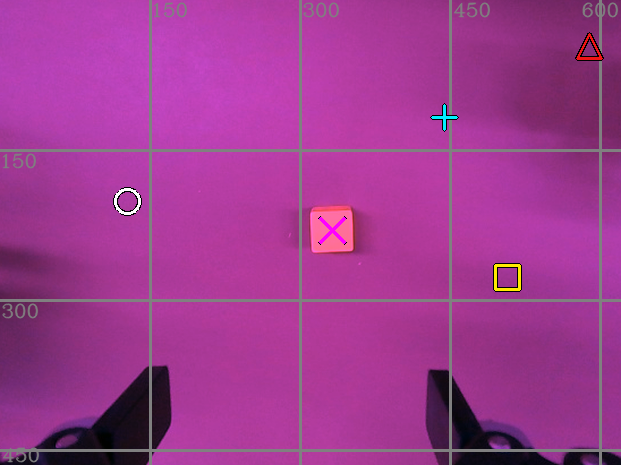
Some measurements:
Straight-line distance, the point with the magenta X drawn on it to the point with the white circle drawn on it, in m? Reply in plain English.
Measured point to point, the point with the magenta X drawn on it and the point with the white circle drawn on it are 0.281 m apart.
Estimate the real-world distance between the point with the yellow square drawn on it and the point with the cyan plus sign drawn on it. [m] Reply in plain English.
As the crow flies, the point with the yellow square drawn on it to the point with the cyan plus sign drawn on it is 0.223 m.
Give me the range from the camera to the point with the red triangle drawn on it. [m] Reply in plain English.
The distance from the camera to the point with the red triangle drawn on it is 0.502 m.
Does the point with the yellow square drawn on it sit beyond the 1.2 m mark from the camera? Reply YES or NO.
NO.
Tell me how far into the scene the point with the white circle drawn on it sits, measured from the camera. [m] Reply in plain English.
The point with the white circle drawn on it sits 0.592 m from the camera.
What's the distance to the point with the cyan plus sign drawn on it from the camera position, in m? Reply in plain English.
Measured from the camera, the point with the cyan plus sign drawn on it is 0.533 m away.
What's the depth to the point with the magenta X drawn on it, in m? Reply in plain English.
The z-distance from the camera to the point with the magenta X drawn on it is 0.522 m.
